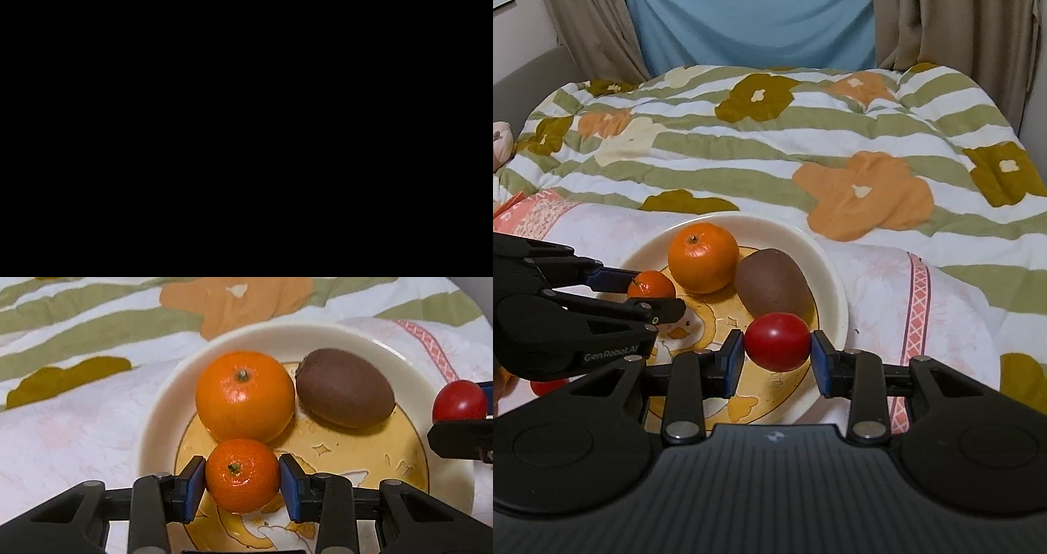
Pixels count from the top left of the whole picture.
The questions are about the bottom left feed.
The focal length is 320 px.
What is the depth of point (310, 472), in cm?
18.6
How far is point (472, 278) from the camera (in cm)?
66.8
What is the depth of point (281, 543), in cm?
16.2
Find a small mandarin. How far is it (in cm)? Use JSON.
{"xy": [242, 476], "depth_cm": 13.1}
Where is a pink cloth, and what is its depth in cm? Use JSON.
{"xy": [35, 436], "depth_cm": 20.8}
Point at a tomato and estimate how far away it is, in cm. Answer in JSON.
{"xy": [459, 401], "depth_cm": 12.4}
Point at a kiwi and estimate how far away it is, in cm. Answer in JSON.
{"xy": [344, 387], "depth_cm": 18.1}
